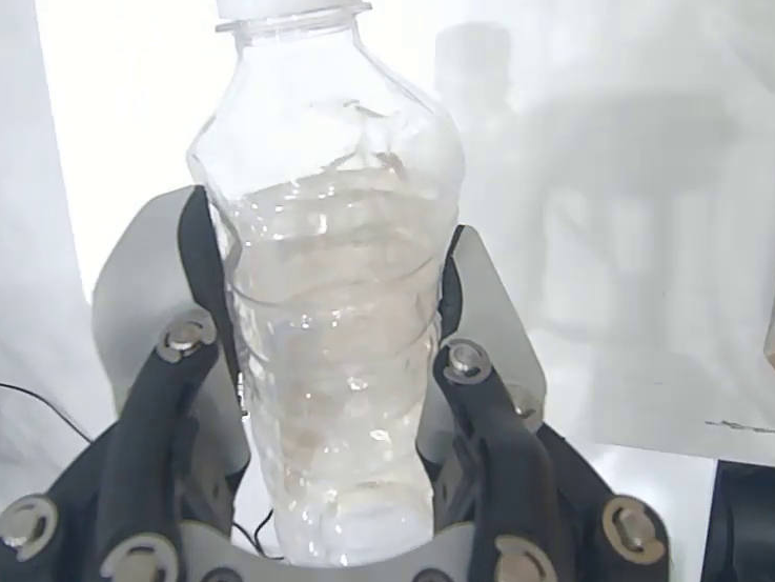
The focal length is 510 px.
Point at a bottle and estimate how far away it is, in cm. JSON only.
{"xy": [330, 169], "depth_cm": 10.6}
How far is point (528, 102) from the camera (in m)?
0.20
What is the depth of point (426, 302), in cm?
11.9
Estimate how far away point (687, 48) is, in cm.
18.0
